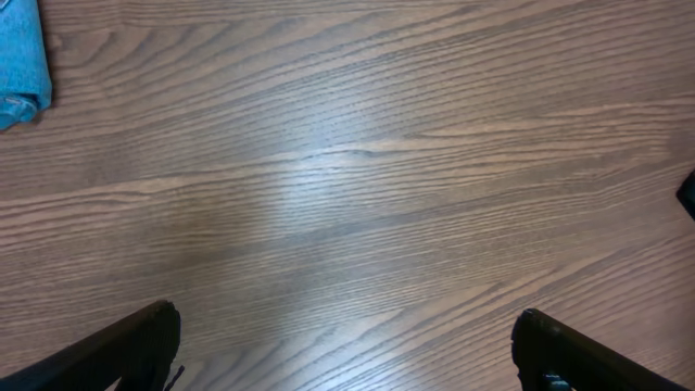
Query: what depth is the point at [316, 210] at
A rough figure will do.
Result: 0.32m
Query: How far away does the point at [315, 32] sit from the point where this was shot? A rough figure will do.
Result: 0.32m
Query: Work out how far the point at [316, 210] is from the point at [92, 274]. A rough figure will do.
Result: 0.19m
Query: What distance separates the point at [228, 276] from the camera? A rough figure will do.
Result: 0.31m
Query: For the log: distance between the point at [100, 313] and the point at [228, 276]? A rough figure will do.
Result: 0.10m
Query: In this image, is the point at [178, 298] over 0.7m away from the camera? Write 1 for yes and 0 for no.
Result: 0
